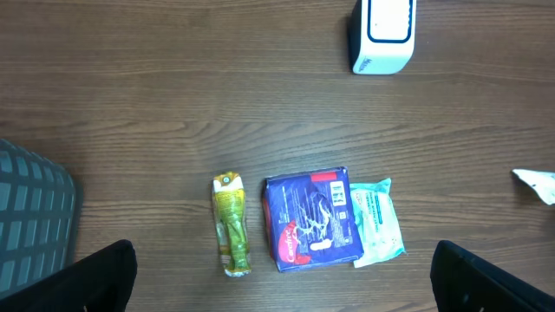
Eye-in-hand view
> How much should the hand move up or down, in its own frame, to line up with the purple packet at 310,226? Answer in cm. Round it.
down: 18cm
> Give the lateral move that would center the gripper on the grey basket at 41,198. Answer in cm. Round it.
left: 27cm
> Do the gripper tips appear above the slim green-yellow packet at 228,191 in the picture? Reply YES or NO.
NO
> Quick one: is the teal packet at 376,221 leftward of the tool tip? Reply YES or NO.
NO
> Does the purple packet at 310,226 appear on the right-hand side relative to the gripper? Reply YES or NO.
YES
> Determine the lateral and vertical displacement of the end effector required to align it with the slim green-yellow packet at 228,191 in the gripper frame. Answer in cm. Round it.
left: 7cm, down: 14cm
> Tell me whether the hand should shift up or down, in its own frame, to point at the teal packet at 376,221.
down
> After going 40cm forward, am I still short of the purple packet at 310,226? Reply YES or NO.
NO
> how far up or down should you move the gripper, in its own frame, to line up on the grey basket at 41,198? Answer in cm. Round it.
down: 11cm
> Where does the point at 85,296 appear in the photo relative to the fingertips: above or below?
below
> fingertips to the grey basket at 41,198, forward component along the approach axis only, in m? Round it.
0.19m
